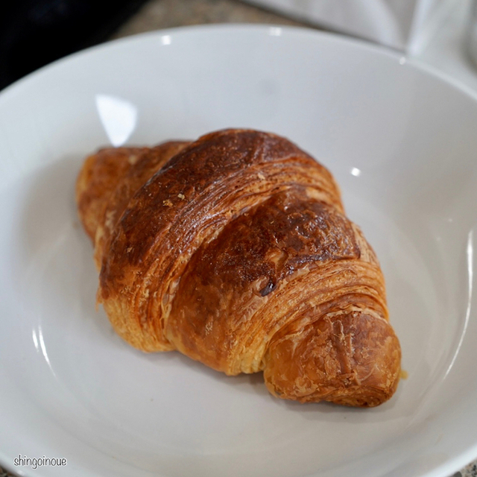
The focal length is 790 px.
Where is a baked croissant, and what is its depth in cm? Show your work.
Location: (240, 265)
Edge pixels: (86, 162), (399, 368)
Span in the image = sqrt((399 - 86)^2 + (368 - 162)^2) = 375 px
Real span: about 13.5 cm
Depth = focal length * real span / span in the image = 790 * 13.5 / 375 = 28.4 cm
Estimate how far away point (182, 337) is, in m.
0.291
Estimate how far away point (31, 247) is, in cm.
34.2
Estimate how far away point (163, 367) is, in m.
0.307
